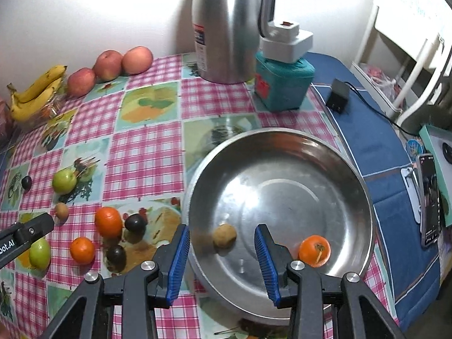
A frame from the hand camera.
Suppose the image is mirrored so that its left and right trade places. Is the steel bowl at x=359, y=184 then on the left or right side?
left
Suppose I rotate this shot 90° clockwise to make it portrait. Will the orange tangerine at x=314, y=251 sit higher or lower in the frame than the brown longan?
lower
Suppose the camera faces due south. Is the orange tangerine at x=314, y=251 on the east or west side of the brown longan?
west
